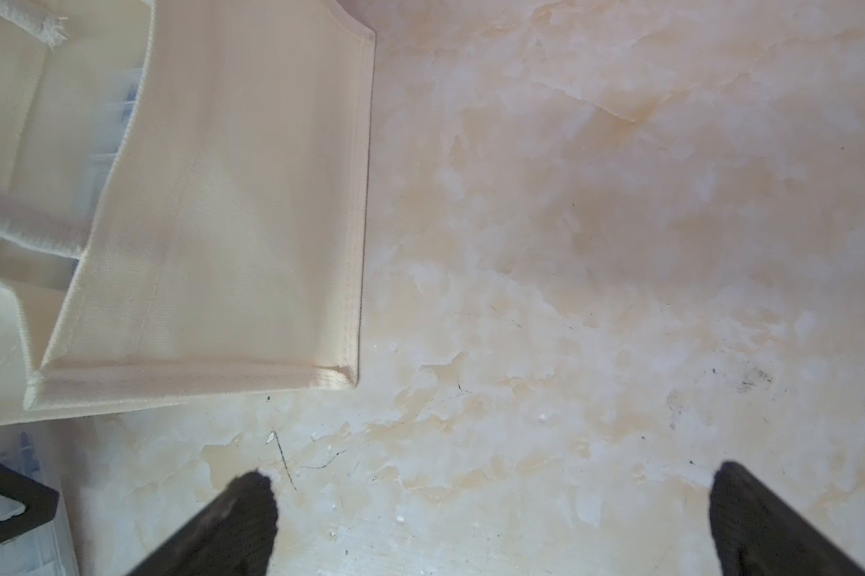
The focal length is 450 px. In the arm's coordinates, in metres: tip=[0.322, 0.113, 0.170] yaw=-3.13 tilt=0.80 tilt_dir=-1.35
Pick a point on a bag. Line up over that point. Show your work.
Bag: at (243, 166)
Going straight down, the gripper lands at: (557, 438)
Gap right in the picture ≈ -0.135 m
Gap up in the picture ≈ 0.116 m
Picture right, in the arm's axes = (cos(yaw), sin(yaw)) = (cos(-3.13), sin(-3.13)) = (-1.000, -0.012)
Picture up, in the arm's axes = (-sin(yaw), cos(yaw)) = (0.012, -1.000)
Move = gap right · picture right + gap up · picture up = -0.135 · (-1.000, -0.012) + 0.116 · (0.012, -1.000) = (0.136, -0.114) m
New position = tip + move = (0.322, 0.113) + (0.136, -0.114) = (0.458, -0.001) m
Length of the move = √(0.136² + (-0.114)²) = 0.177 m
Already lined up (within 0.02 m)? 0.177 ≥ 0.02, so no
